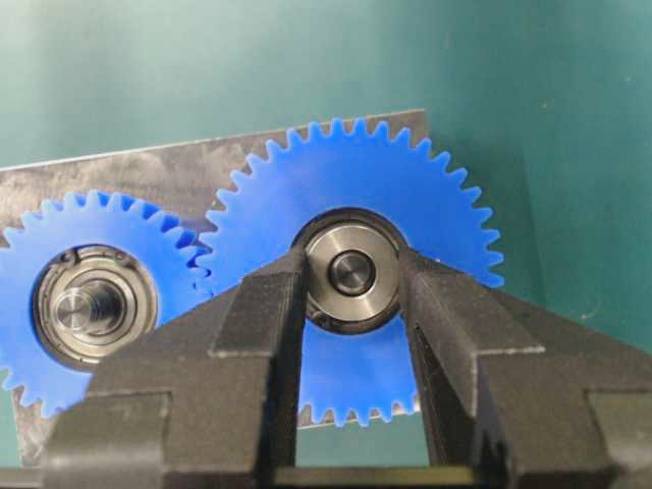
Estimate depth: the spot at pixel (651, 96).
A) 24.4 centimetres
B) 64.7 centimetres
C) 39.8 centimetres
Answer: A
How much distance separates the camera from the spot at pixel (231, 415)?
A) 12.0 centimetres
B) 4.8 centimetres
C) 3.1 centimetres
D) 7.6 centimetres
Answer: D
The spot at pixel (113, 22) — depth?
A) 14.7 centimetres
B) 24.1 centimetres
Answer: B
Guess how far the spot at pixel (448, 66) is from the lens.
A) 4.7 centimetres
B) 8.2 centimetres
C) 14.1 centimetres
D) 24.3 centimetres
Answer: D
